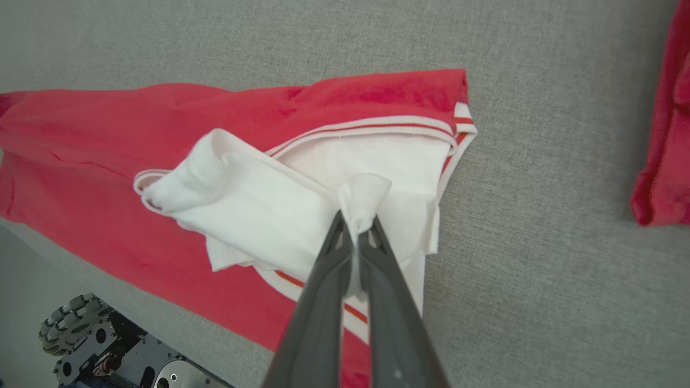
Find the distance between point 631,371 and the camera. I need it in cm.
about 12.0 cm
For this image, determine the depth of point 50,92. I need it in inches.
about 9.6 in
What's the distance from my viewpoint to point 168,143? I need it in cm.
about 18.0 cm
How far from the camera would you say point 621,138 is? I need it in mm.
about 135 mm
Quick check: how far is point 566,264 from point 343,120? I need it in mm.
about 137 mm
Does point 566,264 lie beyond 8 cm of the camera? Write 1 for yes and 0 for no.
1
